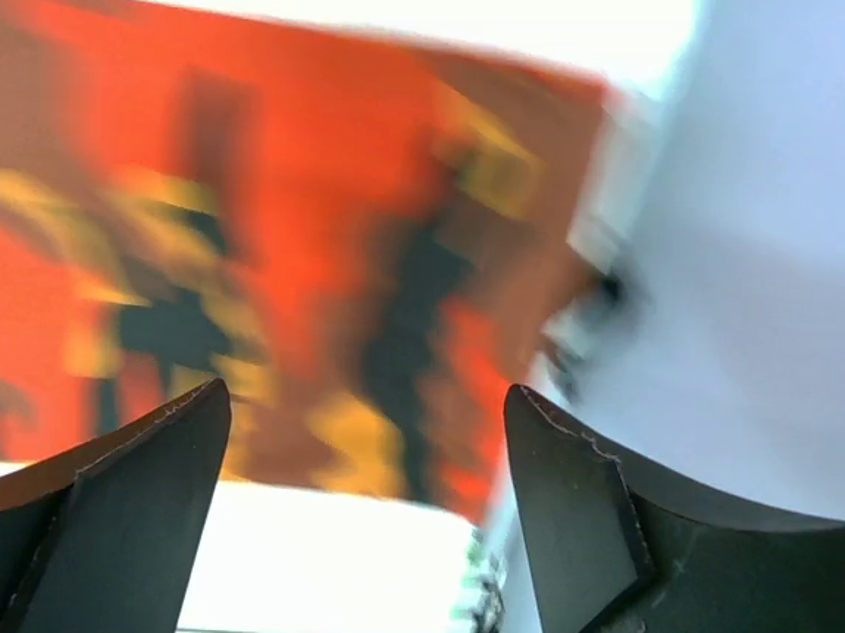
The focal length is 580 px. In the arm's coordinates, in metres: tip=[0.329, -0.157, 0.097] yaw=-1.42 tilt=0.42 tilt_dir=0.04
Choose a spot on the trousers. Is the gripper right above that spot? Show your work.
Trousers: pixel (287, 238)
Going straight down, the gripper lands at: (363, 278)
Error right in the image: about -0.029 m
Error up in the image: about 0.017 m
Image right, in the arm's axes = (cos(yaw), sin(yaw)) = (cos(-1.42), sin(-1.42)) = (0.150, -0.989)
Image up, in the arm's axes = (-sin(yaw), cos(yaw)) = (0.989, 0.150)
Move = error right * image right + error up * image up = -0.029 * (0.150, -0.989) + 0.017 * (0.989, 0.150) = (0.012, 0.031) m
Target = tip + move = (0.329, -0.157) + (0.012, 0.031) = (0.341, -0.126) m
Distance to move = sqrt(0.012^2 + 0.031^2) = 0.033 m
Lined up (within 0.02 m)? 0.033 >= 0.02, so no
